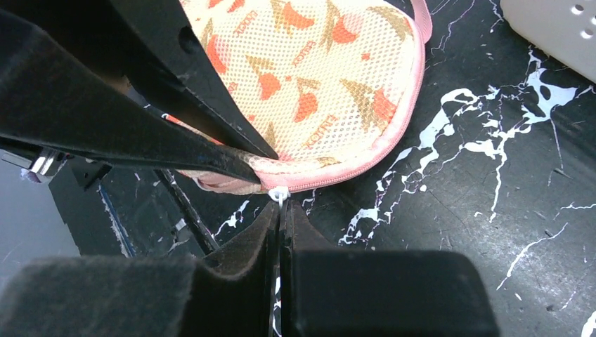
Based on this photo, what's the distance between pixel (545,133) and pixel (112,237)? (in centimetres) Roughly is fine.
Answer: Roughly 36 centimetres in a straight line.
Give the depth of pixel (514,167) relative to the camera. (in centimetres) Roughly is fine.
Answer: 19 centimetres, roughly.
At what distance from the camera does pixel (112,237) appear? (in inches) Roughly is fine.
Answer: 12 inches or so.
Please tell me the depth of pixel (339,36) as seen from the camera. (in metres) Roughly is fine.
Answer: I'd estimate 0.18 metres.
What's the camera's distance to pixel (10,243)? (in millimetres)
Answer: 357 millimetres, roughly.
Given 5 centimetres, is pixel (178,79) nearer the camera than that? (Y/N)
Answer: N
